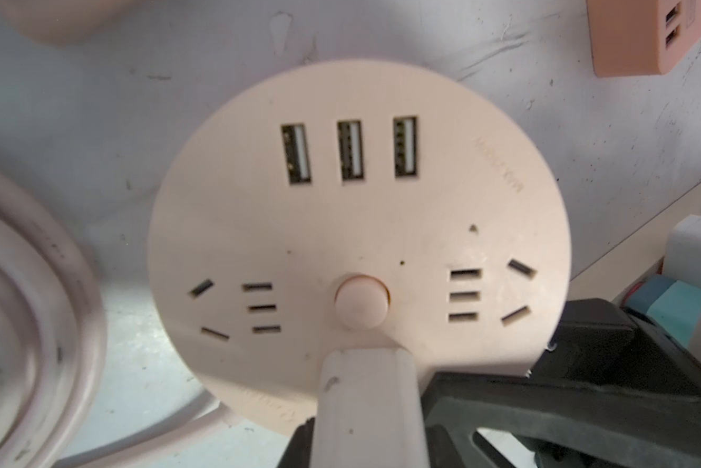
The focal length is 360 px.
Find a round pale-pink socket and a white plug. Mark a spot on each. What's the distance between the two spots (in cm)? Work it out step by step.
Round pale-pink socket: pixel (357, 218), depth ≈ 8.4 cm
White plug: pixel (367, 427), depth ≈ 7.5 cm
Offset in the image plane ≈ 4.2 cm
Depth offset = 8.4 − 7.5 = 0.9 cm
Straight-line distance = √(offset in the image plane² + depth offset²) = √(4.2² + 0.9²) = 4.3 cm
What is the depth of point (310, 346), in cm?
9.7
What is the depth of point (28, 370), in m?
0.091
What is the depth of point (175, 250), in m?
0.085
